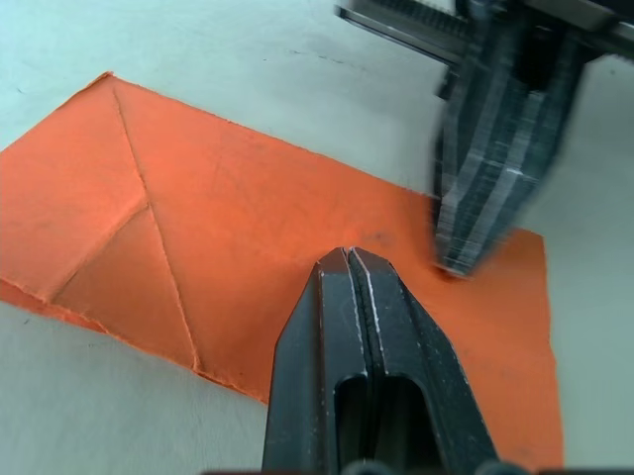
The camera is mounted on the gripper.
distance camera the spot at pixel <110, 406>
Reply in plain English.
0.08m.
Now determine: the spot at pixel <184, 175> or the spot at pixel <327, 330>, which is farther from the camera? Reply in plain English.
The farther one is the spot at pixel <184, 175>.
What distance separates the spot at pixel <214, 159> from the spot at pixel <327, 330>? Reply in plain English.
About 0.07m, straight-line.
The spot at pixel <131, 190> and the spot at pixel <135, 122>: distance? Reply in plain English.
About 0.03m, straight-line.
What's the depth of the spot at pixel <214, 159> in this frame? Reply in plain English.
About 0.12m.
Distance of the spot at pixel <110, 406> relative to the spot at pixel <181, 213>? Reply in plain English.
0.05m or so.
